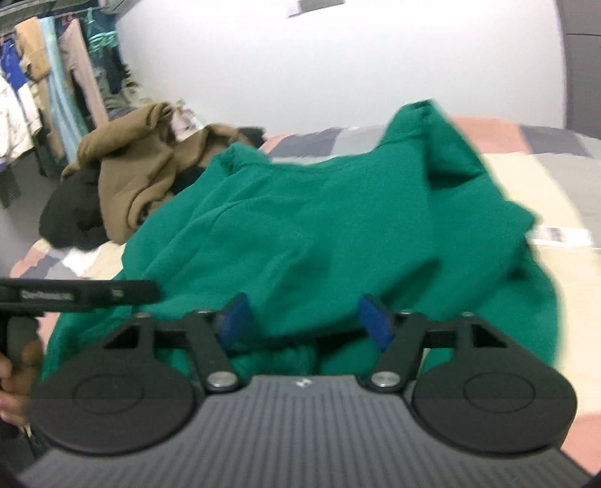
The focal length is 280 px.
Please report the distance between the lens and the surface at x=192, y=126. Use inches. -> Approximately 69.8 inches.
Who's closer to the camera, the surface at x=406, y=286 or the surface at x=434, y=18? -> The nearer one is the surface at x=406, y=286.
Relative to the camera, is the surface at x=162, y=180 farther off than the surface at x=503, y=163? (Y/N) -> Y.
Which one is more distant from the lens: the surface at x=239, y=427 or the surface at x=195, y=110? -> My answer is the surface at x=195, y=110.
